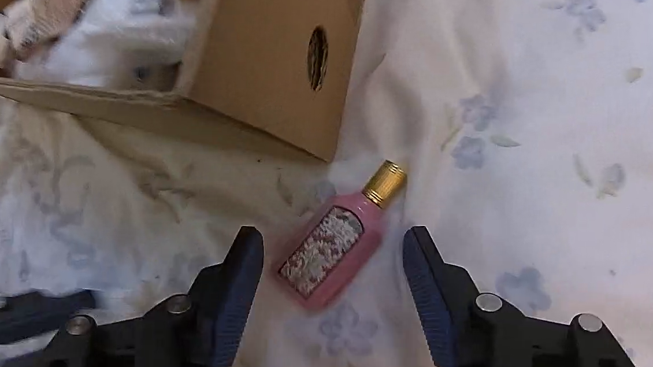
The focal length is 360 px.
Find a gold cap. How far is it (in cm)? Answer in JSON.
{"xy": [388, 180], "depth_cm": 13.9}
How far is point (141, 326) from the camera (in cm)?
6.6
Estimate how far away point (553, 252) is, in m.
0.119
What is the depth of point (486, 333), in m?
0.069
